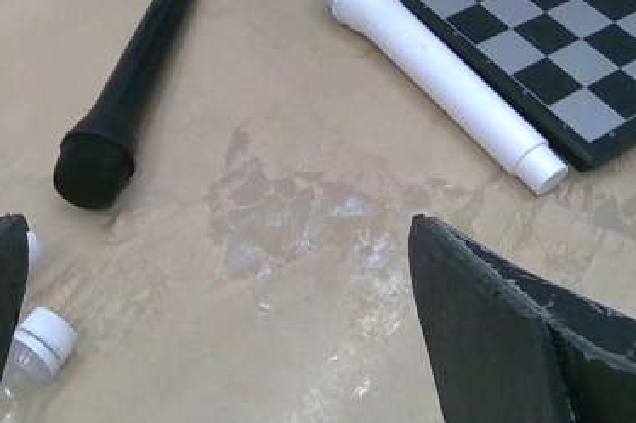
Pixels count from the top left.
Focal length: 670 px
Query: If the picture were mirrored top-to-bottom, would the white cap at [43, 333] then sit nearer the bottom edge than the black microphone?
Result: no
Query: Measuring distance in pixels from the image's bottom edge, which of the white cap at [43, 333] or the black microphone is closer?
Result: the white cap
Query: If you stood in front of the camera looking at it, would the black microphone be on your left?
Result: no
